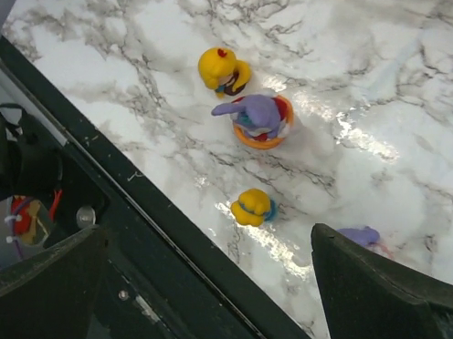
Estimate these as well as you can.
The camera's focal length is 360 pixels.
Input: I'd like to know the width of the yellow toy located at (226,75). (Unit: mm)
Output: 36 mm.
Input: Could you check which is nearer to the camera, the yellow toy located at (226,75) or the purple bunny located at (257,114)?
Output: The purple bunny.
